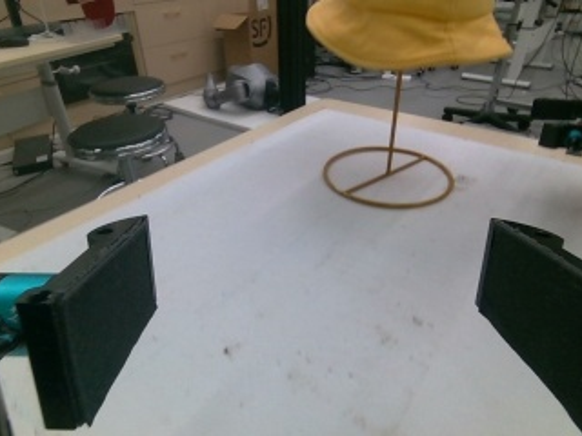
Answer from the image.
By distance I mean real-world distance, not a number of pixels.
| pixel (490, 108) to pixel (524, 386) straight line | 7.8 ft |
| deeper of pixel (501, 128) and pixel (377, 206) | pixel (501, 128) |
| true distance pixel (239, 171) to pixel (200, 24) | 9.5 ft |
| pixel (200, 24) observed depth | 9.8 ft |
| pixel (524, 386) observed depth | 0.9 ft |
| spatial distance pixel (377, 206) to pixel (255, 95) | 7.1 ft |
